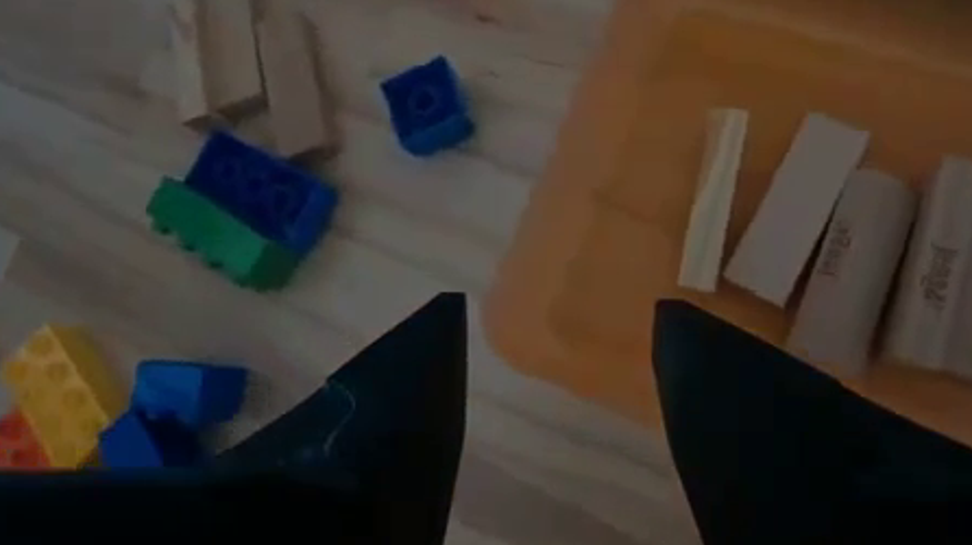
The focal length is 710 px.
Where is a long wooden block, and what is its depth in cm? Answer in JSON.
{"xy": [772, 251], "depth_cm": 26.5}
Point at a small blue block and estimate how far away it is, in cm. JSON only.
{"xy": [430, 112], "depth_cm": 30.8}
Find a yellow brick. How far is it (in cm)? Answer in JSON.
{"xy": [55, 373], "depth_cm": 31.6}
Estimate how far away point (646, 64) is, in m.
0.314
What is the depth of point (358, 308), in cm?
31.4
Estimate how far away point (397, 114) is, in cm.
31.3
